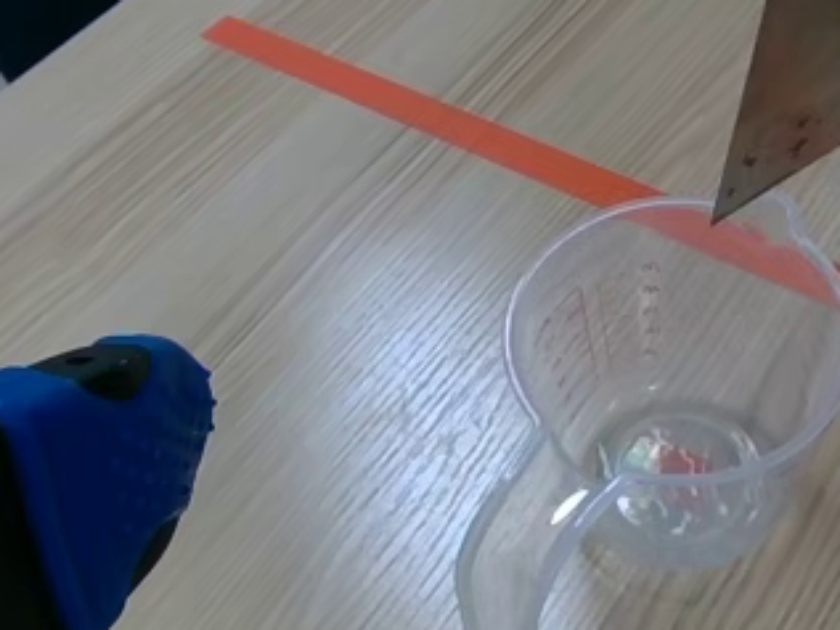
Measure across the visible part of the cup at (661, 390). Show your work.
Actual size ≈ 12.0 cm
Endpoints: (467, 531), (834, 266)
Size in pixels = √((834 - 467)² + (531 - 266)²) = 453 px
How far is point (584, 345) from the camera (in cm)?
33.1
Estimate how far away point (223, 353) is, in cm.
39.8
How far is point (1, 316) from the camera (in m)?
0.421
